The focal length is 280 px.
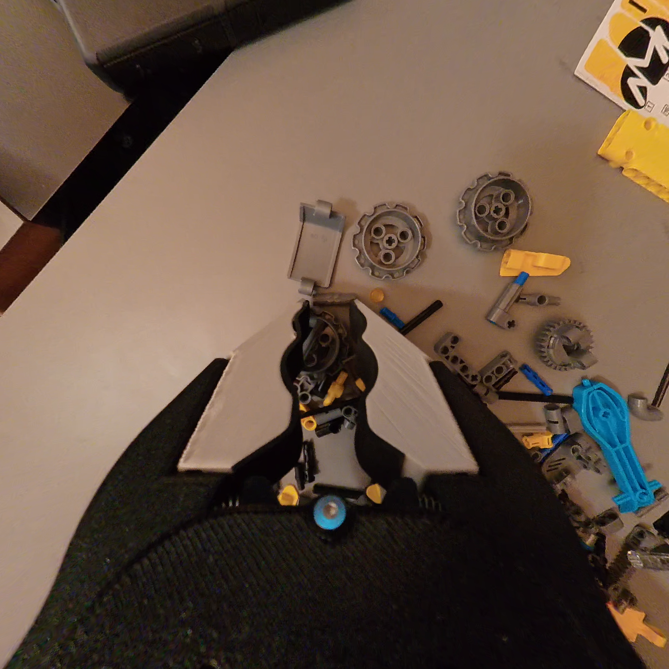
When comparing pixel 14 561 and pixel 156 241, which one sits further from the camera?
pixel 14 561

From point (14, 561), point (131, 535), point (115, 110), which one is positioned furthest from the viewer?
point (14, 561)

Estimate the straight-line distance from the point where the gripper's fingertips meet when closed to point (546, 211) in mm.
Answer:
131

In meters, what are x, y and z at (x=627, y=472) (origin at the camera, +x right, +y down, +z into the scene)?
(0.175, 0.082, 0.168)

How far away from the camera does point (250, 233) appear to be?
156mm

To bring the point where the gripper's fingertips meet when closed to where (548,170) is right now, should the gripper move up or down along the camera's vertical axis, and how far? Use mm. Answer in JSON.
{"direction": "up", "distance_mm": 76}

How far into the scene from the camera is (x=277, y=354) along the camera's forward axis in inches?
3.83

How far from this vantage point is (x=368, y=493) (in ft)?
0.555

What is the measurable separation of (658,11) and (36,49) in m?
0.315

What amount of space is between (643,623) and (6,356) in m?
0.442

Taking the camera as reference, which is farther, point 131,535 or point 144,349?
point 144,349

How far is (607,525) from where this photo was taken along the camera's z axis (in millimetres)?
180

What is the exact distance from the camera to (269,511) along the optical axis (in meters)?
0.052

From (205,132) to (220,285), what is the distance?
0.259 ft

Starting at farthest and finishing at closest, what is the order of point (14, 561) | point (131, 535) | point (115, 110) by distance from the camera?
point (14, 561), point (115, 110), point (131, 535)

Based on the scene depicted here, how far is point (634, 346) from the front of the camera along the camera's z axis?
6.74 inches

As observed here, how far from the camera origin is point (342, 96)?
5.77 inches

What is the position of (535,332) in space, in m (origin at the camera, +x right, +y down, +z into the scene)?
(0.121, -0.001, 0.169)

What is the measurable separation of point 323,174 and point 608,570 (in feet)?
1.040

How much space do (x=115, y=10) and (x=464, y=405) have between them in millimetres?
209

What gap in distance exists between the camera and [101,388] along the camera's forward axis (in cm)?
16.6

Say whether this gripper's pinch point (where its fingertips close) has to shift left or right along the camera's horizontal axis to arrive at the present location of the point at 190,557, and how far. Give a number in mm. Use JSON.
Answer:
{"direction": "left", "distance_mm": 24}

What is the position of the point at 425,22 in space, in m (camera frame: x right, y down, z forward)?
(0.046, -0.158, 0.142)

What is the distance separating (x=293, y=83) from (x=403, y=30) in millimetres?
61

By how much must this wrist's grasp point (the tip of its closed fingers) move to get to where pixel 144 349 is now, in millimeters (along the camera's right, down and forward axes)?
(-111, 23, 11)

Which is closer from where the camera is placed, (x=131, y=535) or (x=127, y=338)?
(x=131, y=535)

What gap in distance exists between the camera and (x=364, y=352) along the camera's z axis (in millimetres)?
107
